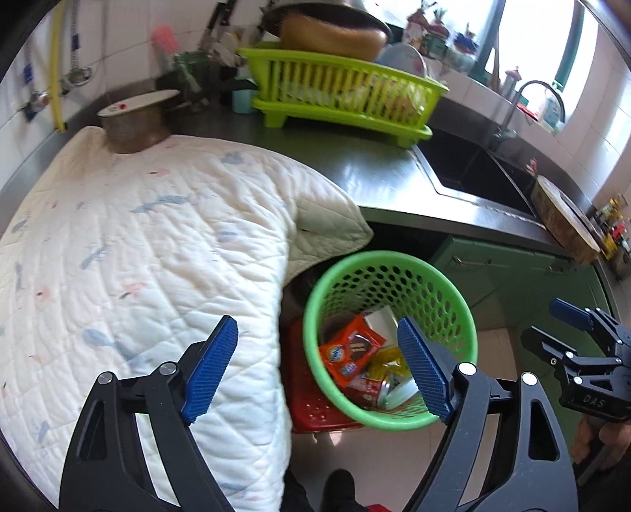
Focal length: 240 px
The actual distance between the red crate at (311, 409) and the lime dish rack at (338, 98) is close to 25 inches.
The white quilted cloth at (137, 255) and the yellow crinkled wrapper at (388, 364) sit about 16 inches from each other.
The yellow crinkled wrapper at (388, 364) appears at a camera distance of 15 inches.
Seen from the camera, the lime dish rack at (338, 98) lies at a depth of 16 inches.
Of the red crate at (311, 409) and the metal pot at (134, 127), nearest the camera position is the metal pot.
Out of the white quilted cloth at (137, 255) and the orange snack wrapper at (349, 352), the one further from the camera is the orange snack wrapper.
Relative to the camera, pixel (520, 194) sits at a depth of 21 inches.
